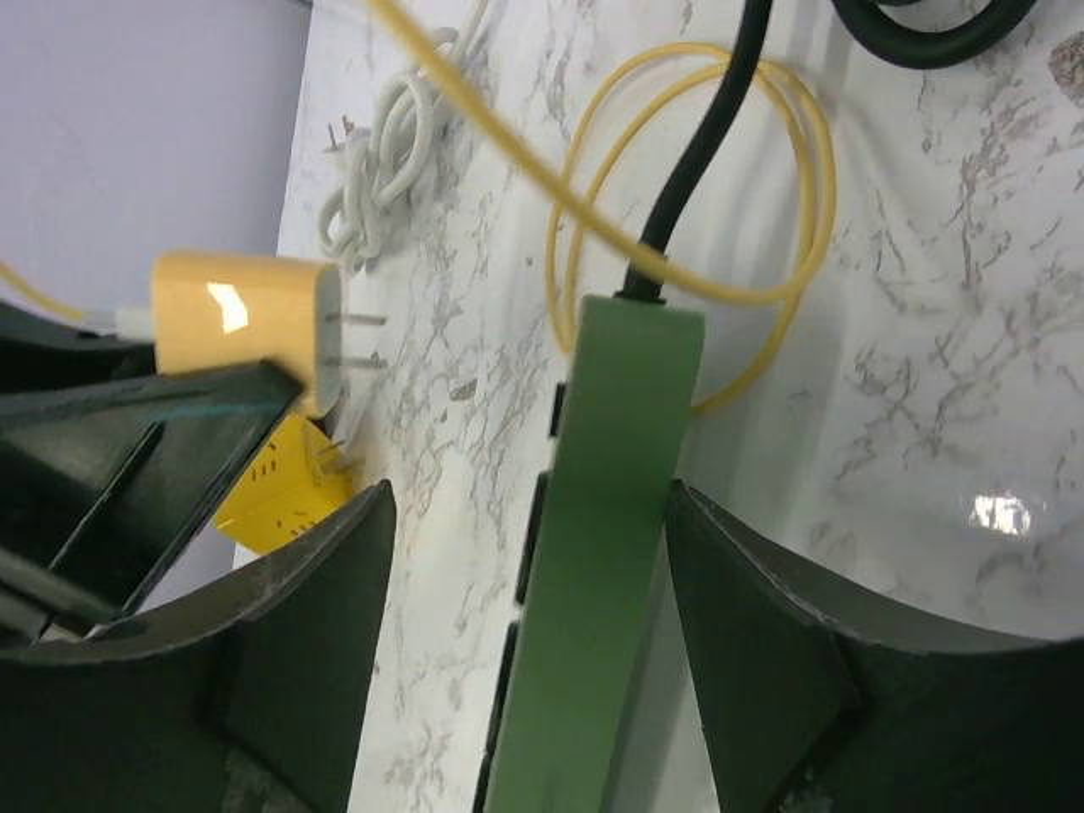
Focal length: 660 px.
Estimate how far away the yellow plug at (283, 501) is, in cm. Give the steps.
Real size ≈ 7.9 cm
Edge pixels: (249, 548), (329, 441)
Apparent size = sqrt((329 - 249)^2 + (548 - 441)^2) = 134 px
Distance from the camera = focal length * real size / apparent size = 660 * 7.9 / 134 = 38.9 cm
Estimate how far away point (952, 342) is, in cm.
13.6
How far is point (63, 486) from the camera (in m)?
0.175
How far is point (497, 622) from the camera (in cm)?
26.7
